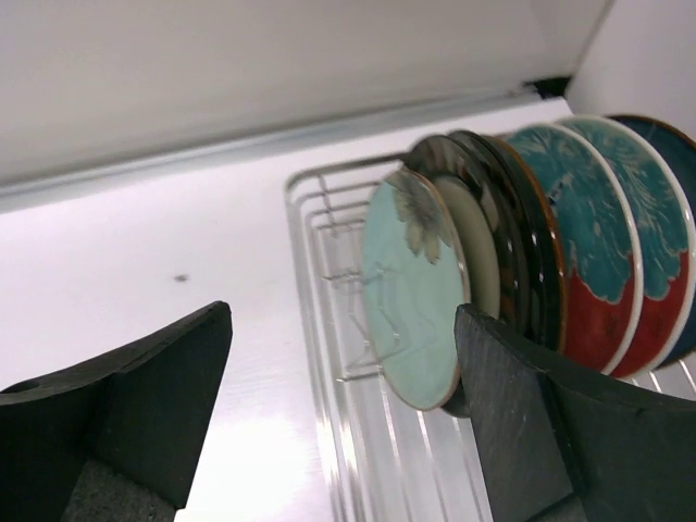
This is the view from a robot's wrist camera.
Give the vector from the gripper fingertips to the flower in cm, in the camera frame with x right, y down, z forward.
Answer:
(5.5, -5.6, 19.4)
